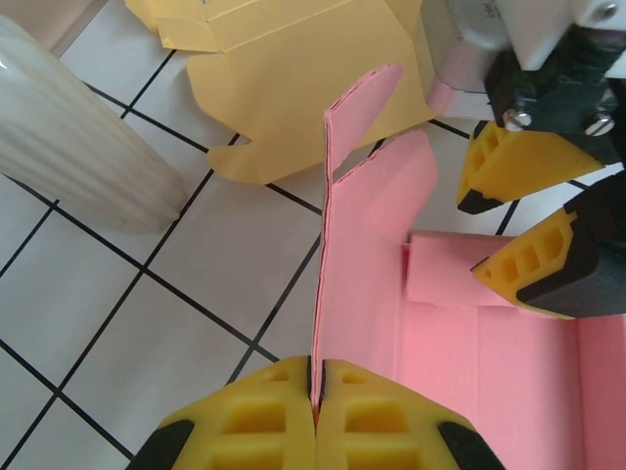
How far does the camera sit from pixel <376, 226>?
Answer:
16.9 cm
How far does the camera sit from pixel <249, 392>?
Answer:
7.4 cm
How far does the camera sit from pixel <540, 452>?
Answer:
20.7 cm
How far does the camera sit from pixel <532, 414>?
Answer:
21.2 cm
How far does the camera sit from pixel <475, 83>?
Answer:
9.2 cm
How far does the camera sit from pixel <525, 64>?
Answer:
8.0 cm
